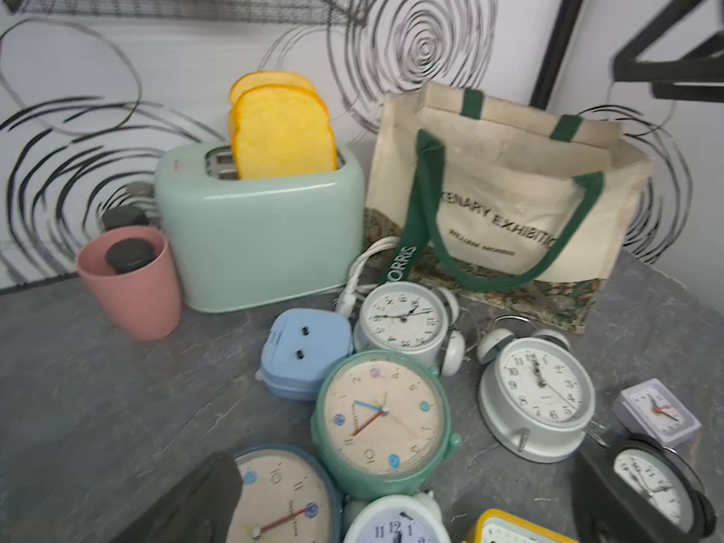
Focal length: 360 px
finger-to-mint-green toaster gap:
35 centimetres
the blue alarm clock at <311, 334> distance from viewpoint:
40 centimetres
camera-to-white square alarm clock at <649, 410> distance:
40 centimetres
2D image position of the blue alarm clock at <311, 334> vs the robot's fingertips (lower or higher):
higher
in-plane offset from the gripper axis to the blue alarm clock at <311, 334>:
left: 10 centimetres, down: 16 centimetres
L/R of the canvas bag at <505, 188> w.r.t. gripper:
right
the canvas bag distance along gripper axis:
29 centimetres
